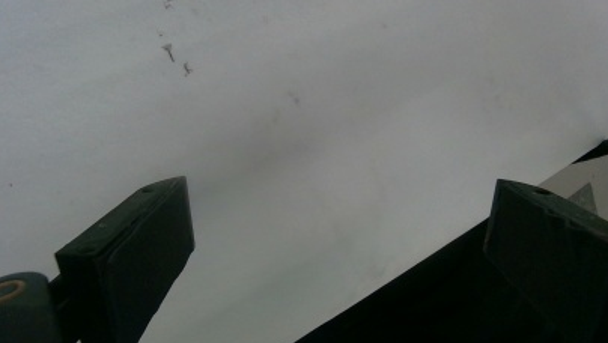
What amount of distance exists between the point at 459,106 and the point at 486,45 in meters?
0.041

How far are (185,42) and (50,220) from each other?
0.313ft

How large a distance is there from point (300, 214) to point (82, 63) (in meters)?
0.119

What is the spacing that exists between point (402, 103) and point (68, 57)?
16.0 cm

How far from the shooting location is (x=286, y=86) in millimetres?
162

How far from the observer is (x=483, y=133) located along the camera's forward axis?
206mm

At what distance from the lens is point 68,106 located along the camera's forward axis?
13.4 cm

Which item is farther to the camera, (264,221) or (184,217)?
(264,221)

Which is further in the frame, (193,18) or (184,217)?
(193,18)

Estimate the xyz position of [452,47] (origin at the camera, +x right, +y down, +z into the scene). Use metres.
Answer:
(0.087, -0.073, 0.190)

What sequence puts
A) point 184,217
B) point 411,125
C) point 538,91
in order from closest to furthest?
point 184,217, point 411,125, point 538,91

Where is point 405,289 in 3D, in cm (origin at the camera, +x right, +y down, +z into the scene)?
(6.6, 7.7, 21.3)

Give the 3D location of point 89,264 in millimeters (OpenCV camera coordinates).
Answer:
(-38, 17, 58)

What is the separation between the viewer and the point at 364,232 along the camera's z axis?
18.9cm

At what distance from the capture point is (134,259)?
0.226 ft

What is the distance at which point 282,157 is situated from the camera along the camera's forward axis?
0.166 metres

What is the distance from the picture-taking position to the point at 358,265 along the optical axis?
19.1 cm

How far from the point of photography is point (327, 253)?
0.600 feet

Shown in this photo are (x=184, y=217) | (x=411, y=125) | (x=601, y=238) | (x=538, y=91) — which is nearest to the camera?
(x=601, y=238)

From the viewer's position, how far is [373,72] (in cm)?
17.6

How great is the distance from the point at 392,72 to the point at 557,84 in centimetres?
13.2

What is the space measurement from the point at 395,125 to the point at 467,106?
53 mm

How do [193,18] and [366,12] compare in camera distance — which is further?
[366,12]
